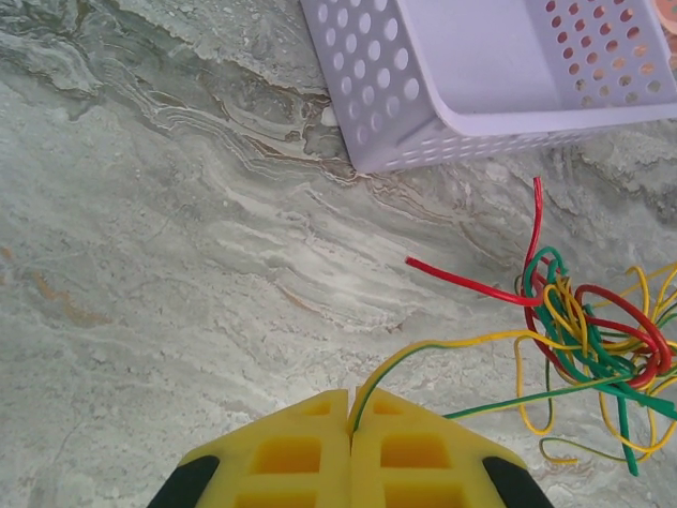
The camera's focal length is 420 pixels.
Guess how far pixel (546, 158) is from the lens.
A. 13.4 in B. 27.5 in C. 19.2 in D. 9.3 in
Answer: A
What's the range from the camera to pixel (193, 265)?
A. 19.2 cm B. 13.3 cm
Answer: A
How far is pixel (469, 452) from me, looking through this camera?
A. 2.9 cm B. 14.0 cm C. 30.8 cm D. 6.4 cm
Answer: D
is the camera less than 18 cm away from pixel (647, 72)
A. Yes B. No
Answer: B
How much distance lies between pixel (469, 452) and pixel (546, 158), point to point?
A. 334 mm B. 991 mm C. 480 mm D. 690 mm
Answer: A
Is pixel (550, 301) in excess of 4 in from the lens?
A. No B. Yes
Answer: B
